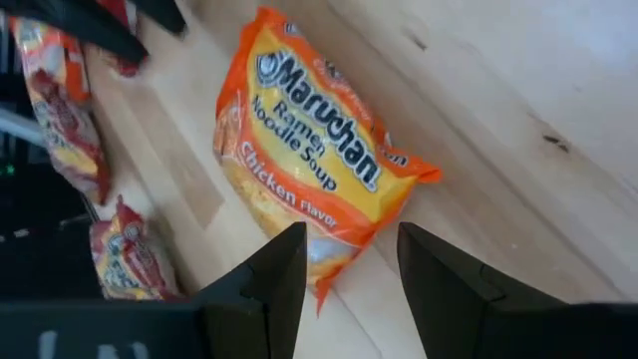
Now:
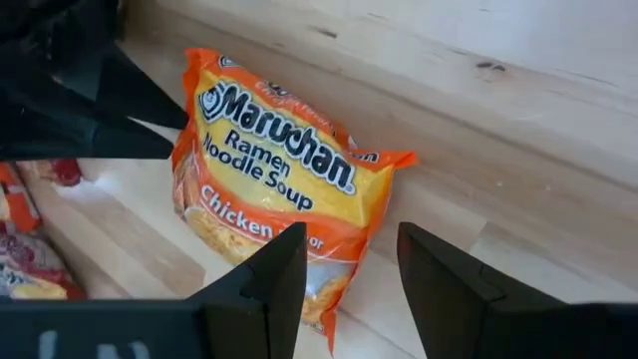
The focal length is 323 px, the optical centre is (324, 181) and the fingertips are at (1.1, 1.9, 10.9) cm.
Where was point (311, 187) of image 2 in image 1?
[339, 173]
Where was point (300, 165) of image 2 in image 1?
[335, 150]
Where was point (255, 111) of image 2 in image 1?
[307, 89]
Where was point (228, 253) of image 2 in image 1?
[251, 206]
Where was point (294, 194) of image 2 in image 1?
[322, 174]
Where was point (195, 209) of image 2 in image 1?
[232, 159]
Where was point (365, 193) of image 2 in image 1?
[384, 195]
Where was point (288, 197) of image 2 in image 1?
[316, 175]
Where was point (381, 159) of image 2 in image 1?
[408, 165]
